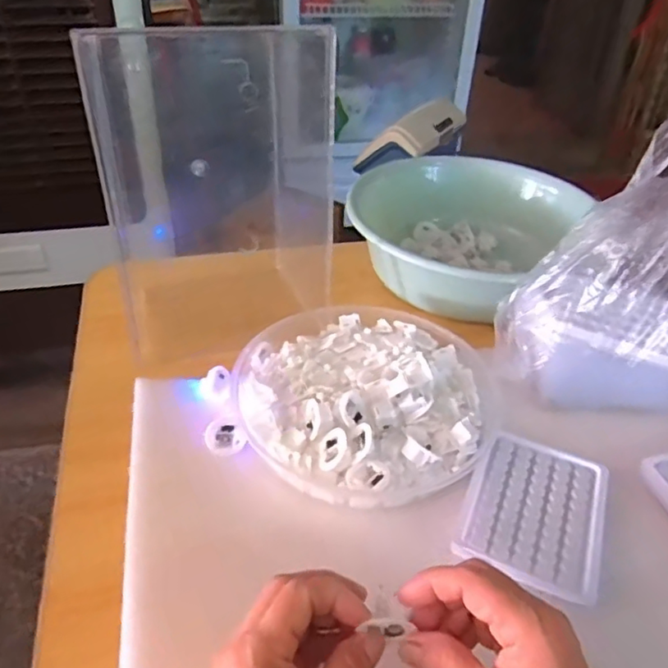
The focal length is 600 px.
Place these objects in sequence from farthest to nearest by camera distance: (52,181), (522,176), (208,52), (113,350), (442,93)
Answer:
1. (442,93)
2. (208,52)
3. (52,181)
4. (522,176)
5. (113,350)

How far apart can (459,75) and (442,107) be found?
805 millimetres

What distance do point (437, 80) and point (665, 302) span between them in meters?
1.688

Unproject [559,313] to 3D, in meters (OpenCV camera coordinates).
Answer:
(0.196, -0.017, 0.519)

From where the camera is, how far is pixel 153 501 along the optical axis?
1.436 feet

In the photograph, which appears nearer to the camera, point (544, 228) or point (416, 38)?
point (544, 228)

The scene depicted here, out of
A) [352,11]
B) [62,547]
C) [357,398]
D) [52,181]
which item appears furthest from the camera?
[352,11]

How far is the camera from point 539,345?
0.514m

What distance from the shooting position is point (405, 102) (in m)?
2.044

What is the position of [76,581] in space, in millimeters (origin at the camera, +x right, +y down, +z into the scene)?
(-182, 175, 422)

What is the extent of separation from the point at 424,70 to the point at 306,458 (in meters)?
1.800

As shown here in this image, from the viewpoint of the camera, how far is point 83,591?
42.0 centimetres

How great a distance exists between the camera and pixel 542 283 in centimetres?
52.7

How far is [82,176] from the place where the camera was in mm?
1281

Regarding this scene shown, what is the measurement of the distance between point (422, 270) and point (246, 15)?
194.5 cm

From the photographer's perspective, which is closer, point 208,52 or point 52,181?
point 52,181

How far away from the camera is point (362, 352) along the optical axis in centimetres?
55.7

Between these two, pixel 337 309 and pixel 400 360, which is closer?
pixel 400 360

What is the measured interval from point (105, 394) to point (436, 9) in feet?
5.804

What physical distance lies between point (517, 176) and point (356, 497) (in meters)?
0.503

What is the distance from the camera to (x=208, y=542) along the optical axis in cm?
43.9

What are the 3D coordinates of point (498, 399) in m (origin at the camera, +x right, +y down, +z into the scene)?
(0.142, 0.056, 0.513)

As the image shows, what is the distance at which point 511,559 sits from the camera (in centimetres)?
40.8
